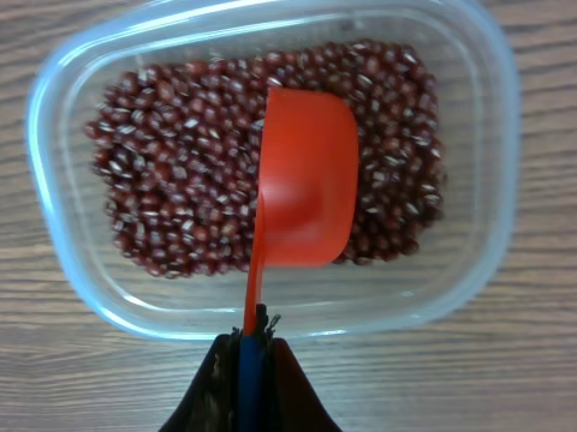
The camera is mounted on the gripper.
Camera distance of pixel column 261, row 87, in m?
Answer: Approximately 0.16 m.
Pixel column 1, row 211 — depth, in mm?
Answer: 211 mm.
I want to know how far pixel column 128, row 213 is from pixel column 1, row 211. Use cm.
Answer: Estimated: 11 cm.
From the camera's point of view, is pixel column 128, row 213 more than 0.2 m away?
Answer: nope
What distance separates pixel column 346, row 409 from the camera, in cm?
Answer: The camera is 24 cm from pixel column 346, row 409.
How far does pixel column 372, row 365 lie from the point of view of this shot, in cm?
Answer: Approximately 23 cm.
